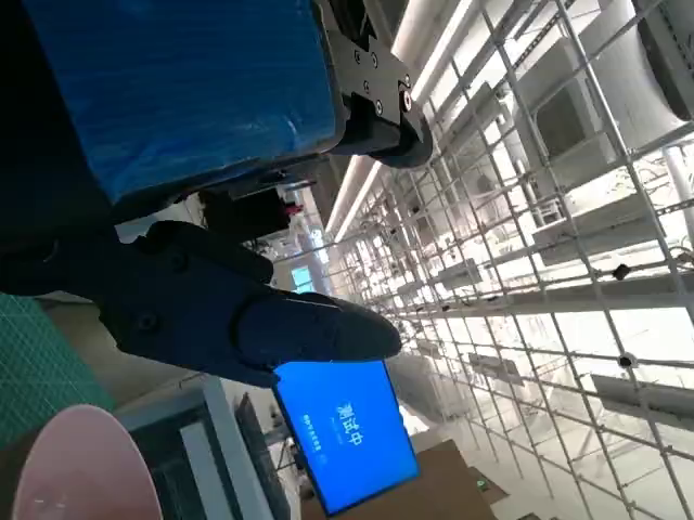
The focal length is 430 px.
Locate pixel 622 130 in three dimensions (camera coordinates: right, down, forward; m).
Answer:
(1.519, -0.725, 2.305)

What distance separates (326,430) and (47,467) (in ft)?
3.31

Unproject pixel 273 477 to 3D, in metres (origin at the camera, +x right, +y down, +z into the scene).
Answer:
(-0.198, 0.593, 1.168)

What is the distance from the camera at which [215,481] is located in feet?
3.37

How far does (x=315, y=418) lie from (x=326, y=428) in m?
0.05

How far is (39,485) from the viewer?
0.32m

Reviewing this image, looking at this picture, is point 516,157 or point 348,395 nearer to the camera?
point 348,395

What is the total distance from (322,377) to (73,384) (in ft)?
2.67

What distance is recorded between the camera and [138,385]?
6.565ft

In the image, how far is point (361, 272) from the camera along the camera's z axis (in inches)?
232.51

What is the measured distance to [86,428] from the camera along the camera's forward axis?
32.7cm

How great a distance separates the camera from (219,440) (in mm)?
1030

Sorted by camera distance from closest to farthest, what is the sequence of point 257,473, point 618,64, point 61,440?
1. point 61,440
2. point 257,473
3. point 618,64

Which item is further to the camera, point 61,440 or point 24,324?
point 24,324

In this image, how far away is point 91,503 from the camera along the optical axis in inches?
13.49

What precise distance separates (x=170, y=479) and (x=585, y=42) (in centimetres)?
282.1

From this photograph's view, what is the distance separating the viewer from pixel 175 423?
1.07 m

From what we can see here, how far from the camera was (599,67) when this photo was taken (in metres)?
2.31

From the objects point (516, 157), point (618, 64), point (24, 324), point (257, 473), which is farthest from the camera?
point (516, 157)

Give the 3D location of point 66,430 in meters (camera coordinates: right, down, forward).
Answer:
(-0.210, 0.127, 0.317)

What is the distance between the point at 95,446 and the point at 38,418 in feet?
0.42

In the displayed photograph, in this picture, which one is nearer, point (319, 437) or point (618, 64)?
point (319, 437)

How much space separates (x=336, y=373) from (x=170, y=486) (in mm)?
519
